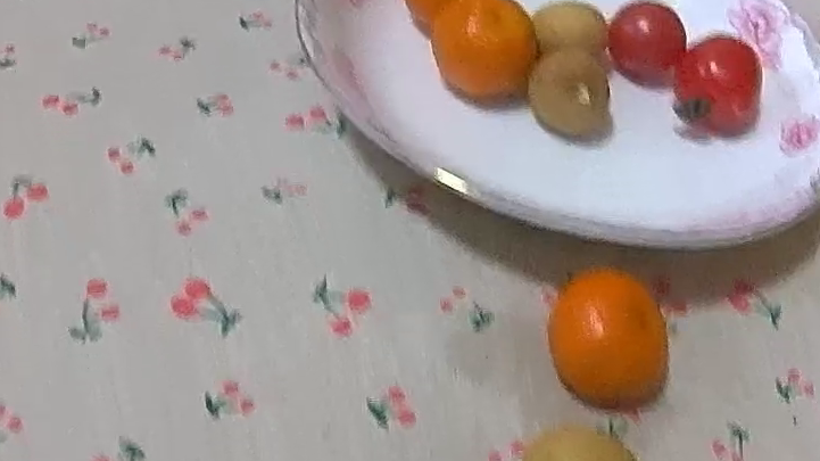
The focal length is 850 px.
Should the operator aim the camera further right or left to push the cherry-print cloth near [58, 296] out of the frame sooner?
right
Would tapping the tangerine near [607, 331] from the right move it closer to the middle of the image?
yes
